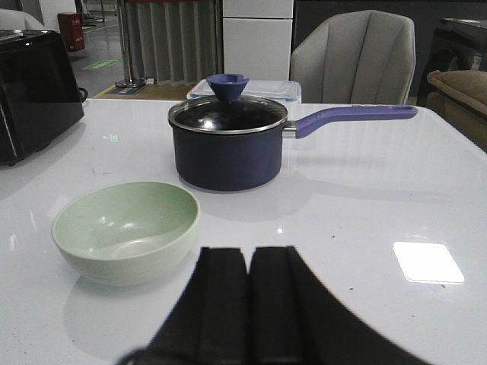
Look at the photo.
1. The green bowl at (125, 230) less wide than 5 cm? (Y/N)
N
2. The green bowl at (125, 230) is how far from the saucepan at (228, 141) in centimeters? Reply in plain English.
Close to 16.7 cm.
